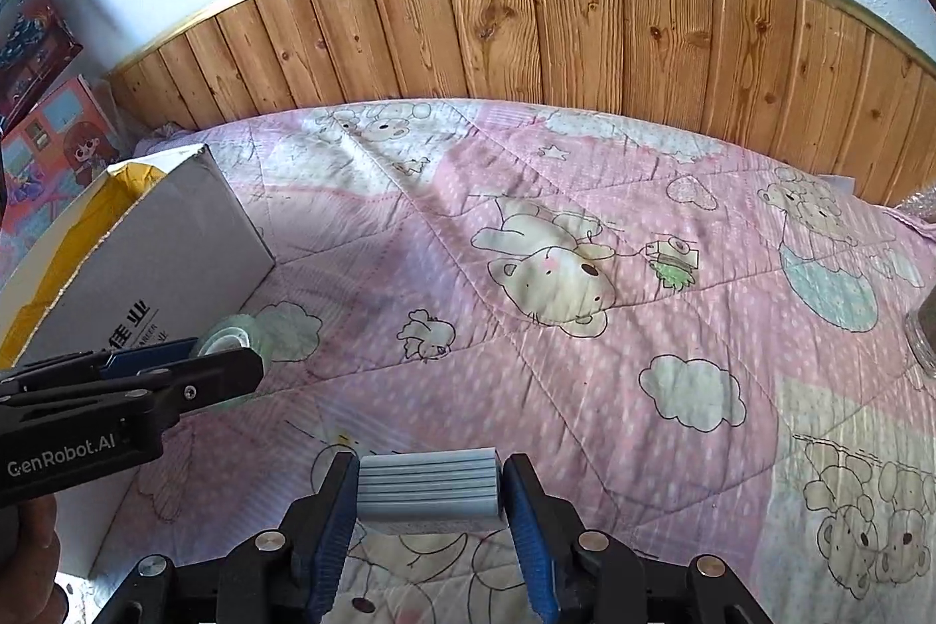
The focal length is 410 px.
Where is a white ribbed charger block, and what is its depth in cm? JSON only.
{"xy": [429, 492], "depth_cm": 11.2}
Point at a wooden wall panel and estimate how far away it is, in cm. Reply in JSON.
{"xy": [563, 20], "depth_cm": 29.0}
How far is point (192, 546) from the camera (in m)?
0.192
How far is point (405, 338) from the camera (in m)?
0.242
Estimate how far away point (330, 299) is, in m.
0.274
